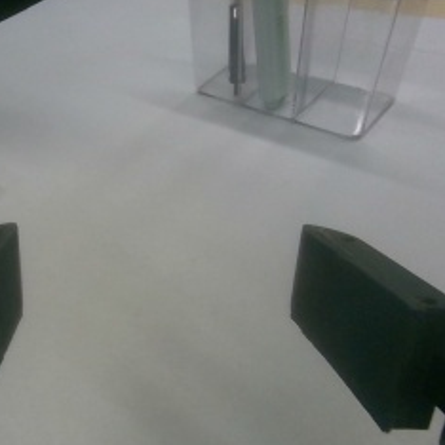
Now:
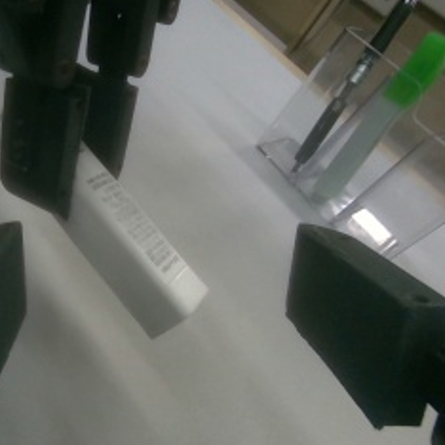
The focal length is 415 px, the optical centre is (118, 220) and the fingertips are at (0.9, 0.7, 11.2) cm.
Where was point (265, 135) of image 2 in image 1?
[198, 73]
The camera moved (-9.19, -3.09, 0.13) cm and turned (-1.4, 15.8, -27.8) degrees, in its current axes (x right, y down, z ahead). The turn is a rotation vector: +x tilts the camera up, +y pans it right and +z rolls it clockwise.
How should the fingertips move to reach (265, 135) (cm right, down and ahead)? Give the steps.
Same point in image 1: (198, 73)
Lens distortion: small
Corrected for the turn = (198, 73) rotated by (1.4, -15.8, 27.8) degrees = (147, 93)
Disparity in x = 147 − 265 = -118 px
Pixels from centre = 147 − 118 = 29 px
Depth = (focal length × move right − pixels from centre × move ahead) ÷ disparity = (415 × (-9.19) − 29 × 0.13) ÷ (-118) = (-3813.85 − 3.77) ÷ (-118) = -3817.62 ÷ (-118) = 32.4 cm
Right of the camera = (x − centre x) × depth ÷ focal length = (265 − 118) × 32.4 ÷ 415 = 11.5 cm
Down from the camera = (y − centre y) × depth ÷ focal length = (135 − 220) × 32.4 ÷ 415 = -6.6 cm
From the fingertips = (right, down, depth) − fingertips = (11.5, -6.6, 32.4) − (0.9, 0.7, 11.2) = (10.6, -7.3, 21.2) cm
Would the fingertips close on that exact spot? no
